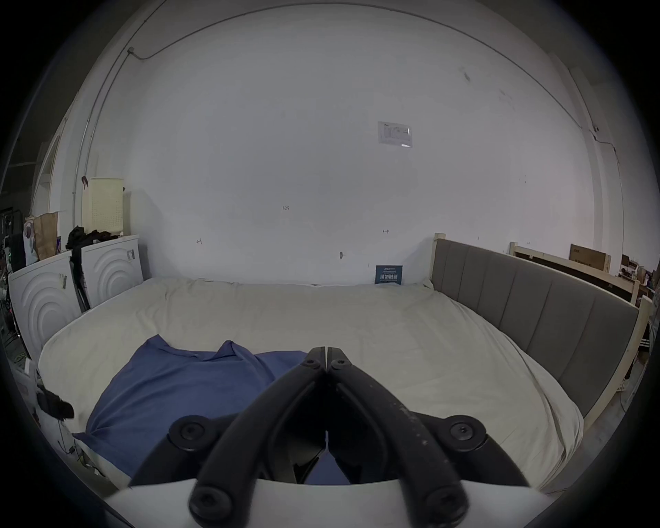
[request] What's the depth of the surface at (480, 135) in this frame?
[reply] Looks like 96.8 cm.
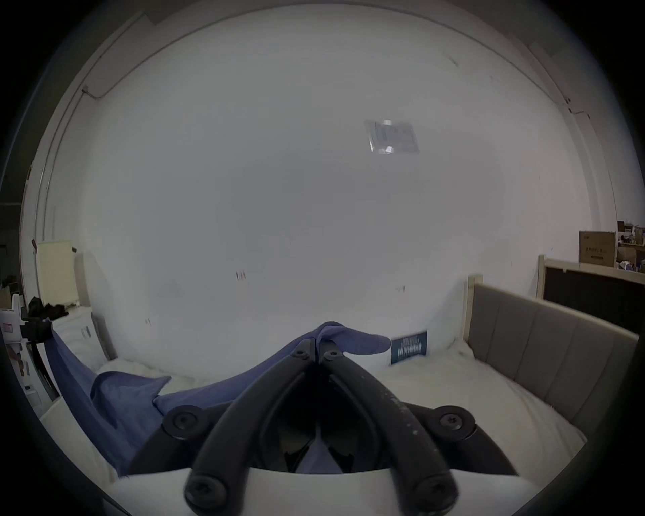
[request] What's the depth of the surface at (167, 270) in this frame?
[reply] Looks like 63.1 cm.
